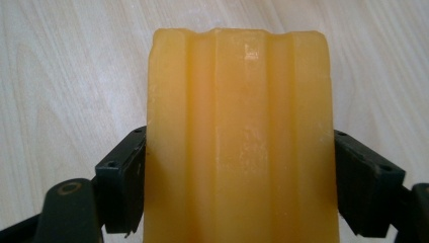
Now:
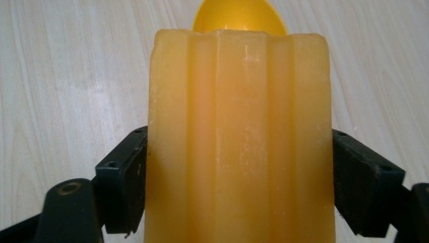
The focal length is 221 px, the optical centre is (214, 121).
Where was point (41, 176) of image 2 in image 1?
[46, 45]
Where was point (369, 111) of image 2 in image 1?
out of view
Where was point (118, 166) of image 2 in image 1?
on the gripper
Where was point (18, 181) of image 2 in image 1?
[16, 54]
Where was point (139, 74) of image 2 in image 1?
out of view
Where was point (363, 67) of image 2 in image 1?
out of view
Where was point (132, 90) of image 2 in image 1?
out of view
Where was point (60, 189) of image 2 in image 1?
on the gripper
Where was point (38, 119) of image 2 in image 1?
out of view
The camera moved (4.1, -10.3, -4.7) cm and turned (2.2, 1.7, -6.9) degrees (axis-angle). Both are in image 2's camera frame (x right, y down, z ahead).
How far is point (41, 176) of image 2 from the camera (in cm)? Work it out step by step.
Same point in image 1: (46, 45)
Lens distortion: small
Without the rotation = (46, 45) rotated by (-2.2, -1.7, 6.9) degrees = (48, 33)
Shift in y = 33 − 176 = -143 px
Pixels from centre = 33 − 121 = -88 px
Depth = (focal length × move down − pixels from centre × move ahead) ÷ shift = (221 × (-10.3) − (-88) × (-4.7)) ÷ (-143) = (-2276.3 − 413.6) ÷ (-143) = -2689.9 ÷ (-143) = 18.8 cm
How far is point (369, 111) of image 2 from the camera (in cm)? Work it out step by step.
Same point in image 1: out of view, so can't triangulate
Depth ≈ 21.9 cm
